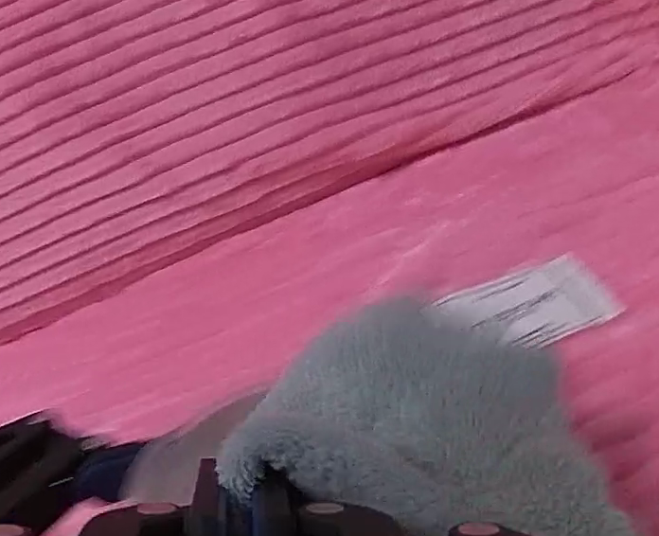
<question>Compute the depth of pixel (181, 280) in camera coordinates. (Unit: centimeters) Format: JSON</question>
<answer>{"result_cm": 56.1}</answer>
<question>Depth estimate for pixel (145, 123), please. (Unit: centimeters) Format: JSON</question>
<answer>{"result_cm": 53.5}</answer>
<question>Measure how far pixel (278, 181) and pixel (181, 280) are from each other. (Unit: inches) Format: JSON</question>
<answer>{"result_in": 4.4}</answer>
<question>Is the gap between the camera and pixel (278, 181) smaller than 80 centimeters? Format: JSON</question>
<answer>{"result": true}</answer>
